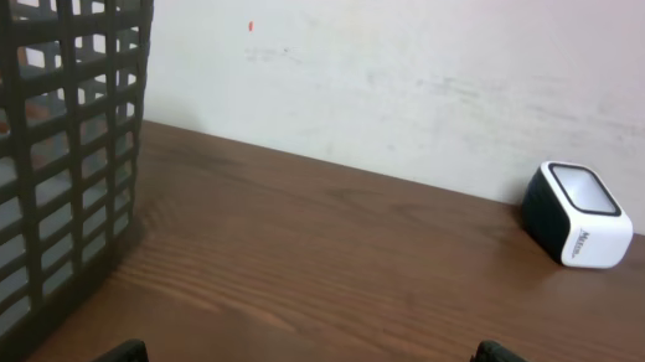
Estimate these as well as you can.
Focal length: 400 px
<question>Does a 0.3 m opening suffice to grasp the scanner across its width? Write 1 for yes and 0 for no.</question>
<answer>1</answer>
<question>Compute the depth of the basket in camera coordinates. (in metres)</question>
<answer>0.195</answer>
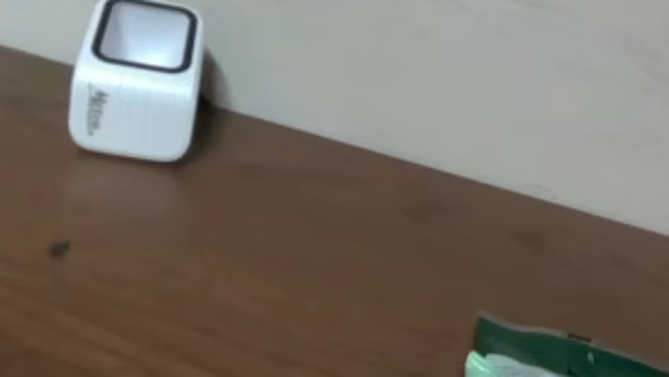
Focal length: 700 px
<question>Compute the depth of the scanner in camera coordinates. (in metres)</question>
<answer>0.491</answer>
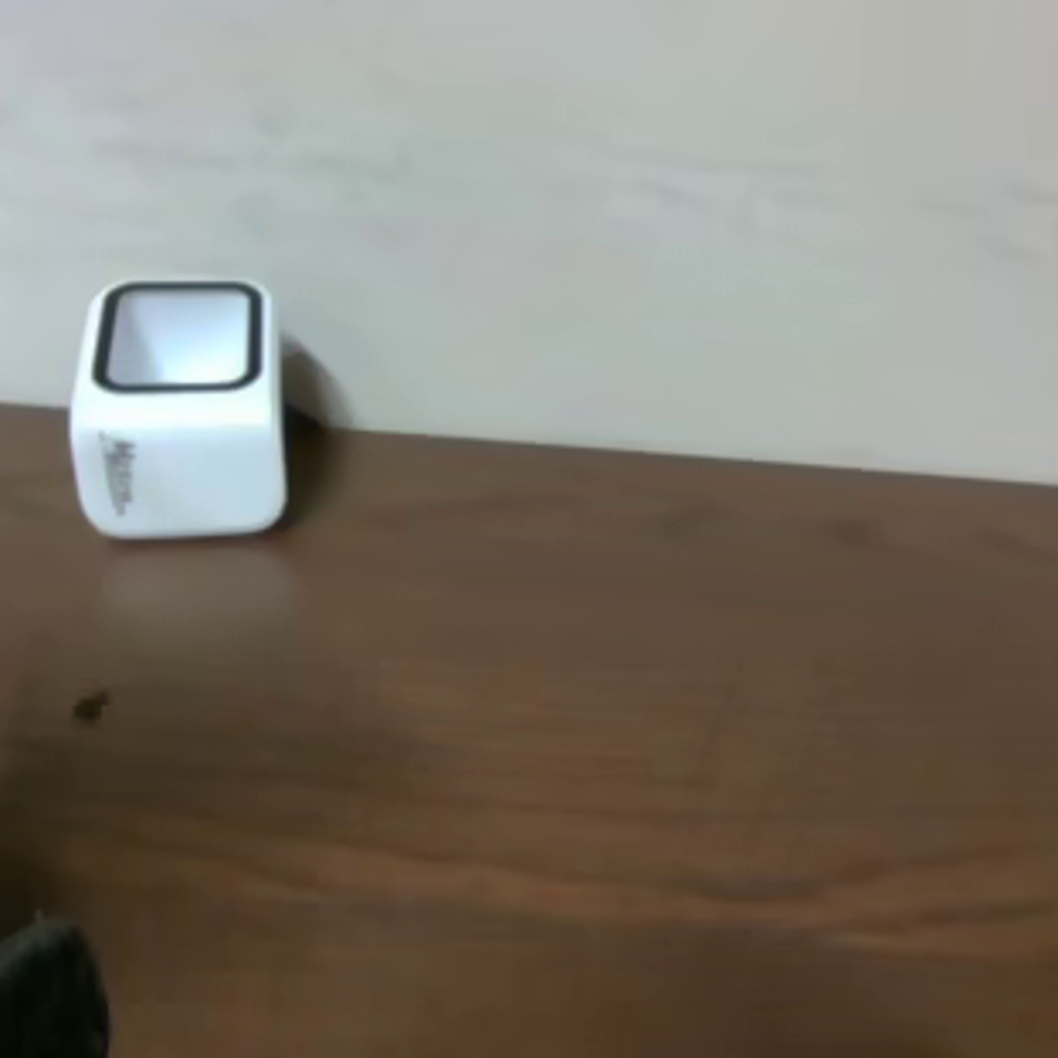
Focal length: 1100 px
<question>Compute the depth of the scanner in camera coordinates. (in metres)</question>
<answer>0.463</answer>
